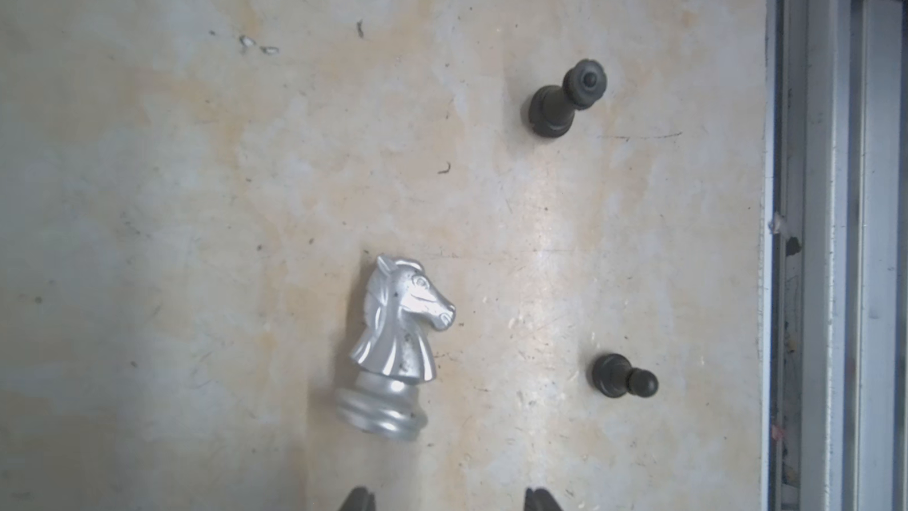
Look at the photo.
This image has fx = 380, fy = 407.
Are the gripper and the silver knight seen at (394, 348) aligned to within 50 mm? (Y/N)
Y
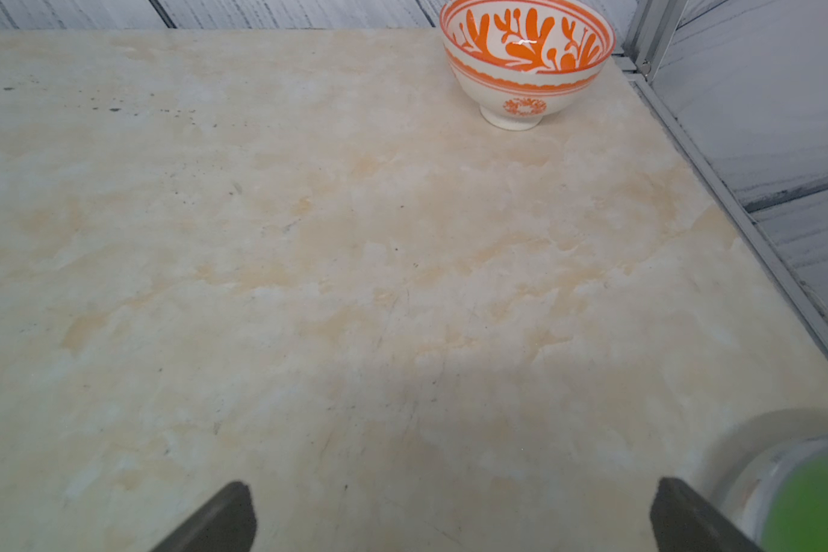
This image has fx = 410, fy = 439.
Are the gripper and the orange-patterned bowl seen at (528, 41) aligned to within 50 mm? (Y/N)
N
